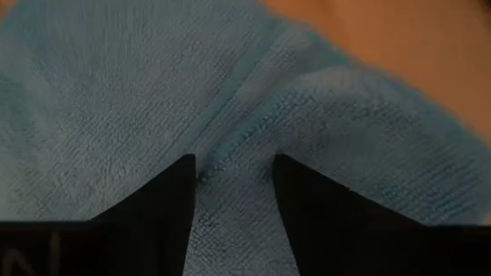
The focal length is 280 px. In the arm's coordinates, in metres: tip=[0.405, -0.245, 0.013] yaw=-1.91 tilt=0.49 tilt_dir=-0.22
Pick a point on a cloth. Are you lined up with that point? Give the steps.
Cloth: pixel (225, 127)
Going straight down, the gripper lands at: (240, 170)
Offset right in the image: about -0.006 m
Offset up in the image: about 0.017 m
Image right, in the arm's axes = (cos(yaw), sin(yaw)) = (cos(-1.91), sin(-1.91)) = (-0.333, -0.943)
Image up, in the arm's axes = (-sin(yaw), cos(yaw)) = (0.943, -0.333)
Move = offset right * image right + offset up * image up = -0.006 * (-0.333, -0.943) + 0.017 * (0.943, -0.333) = (0.018, 0.000) m
New position = tip + move = (0.405, -0.245) + (0.018, 0.000) = (0.423, -0.245) m
Distance to move = sqrt(0.018^2 + 0.000^2) = 0.018 m
Lined up (within 0.02 m)? 0.018 < 0.02, so yes
